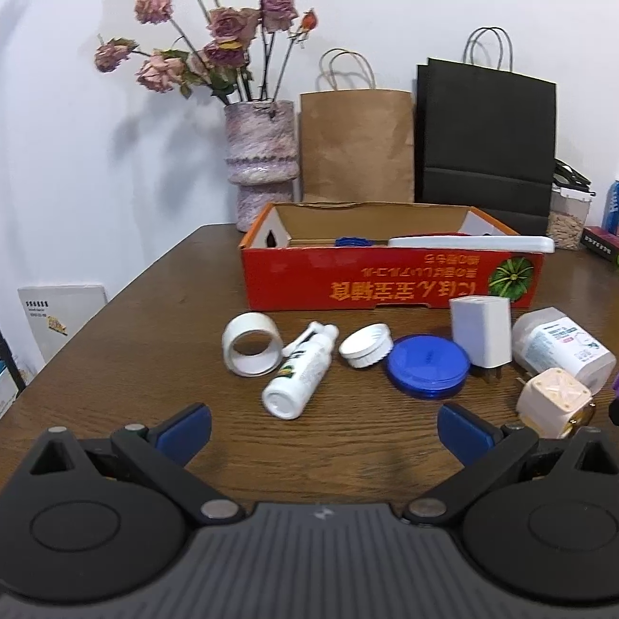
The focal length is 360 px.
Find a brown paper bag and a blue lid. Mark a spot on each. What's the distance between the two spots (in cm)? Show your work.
Brown paper bag: pixel (357, 143), depth ≈ 57.7 cm
Blue lid: pixel (426, 366), depth ≈ 26.1 cm
Gap across the image ≈ 34.7 cm
Depth gap = 57.7 - 26.1 = 31.6 cm
Total distance = sqrt(gap across the image^2 + depth gap^2) = sqrt(34.7^2 + 31.6^2) = 46.9 cm
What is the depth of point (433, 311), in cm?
36.7
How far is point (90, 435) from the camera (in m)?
0.213
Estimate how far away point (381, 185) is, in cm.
59.9
